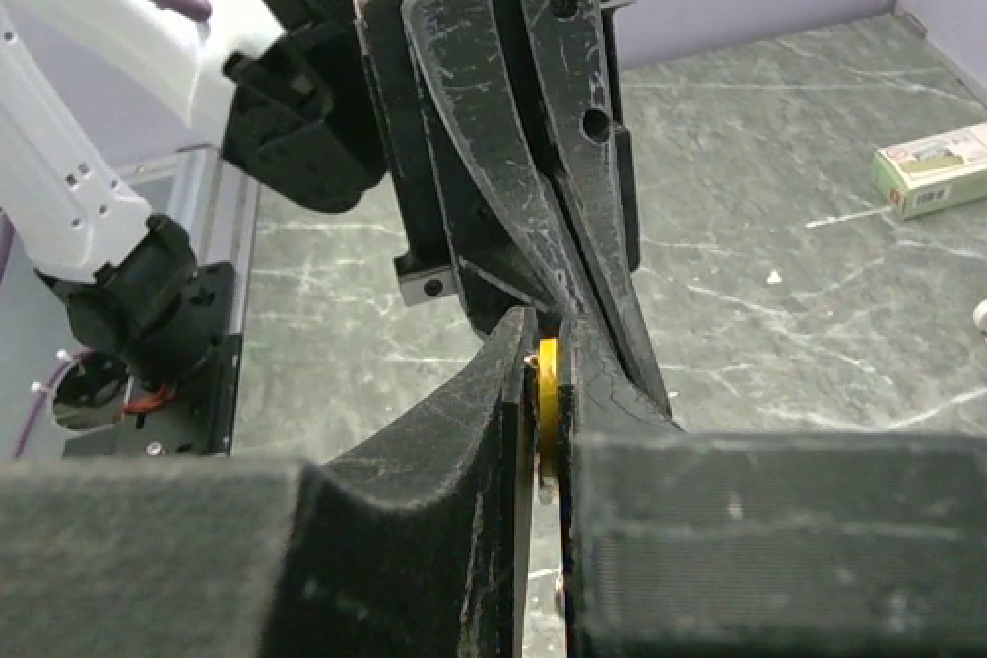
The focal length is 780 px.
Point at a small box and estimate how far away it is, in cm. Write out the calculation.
Location: (926, 176)
Edge pixels: (941, 135), (959, 204)
Span in the image = √((959 − 941)² + (204 − 135)²) = 71 px
True span ≈ 6.1 cm
Depth = focal length × true span ÷ span in the image = 780 × 6.1 ÷ 71 = 67.0 cm
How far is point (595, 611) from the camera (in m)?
0.031
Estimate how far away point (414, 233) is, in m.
0.231
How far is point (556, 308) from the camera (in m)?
0.192
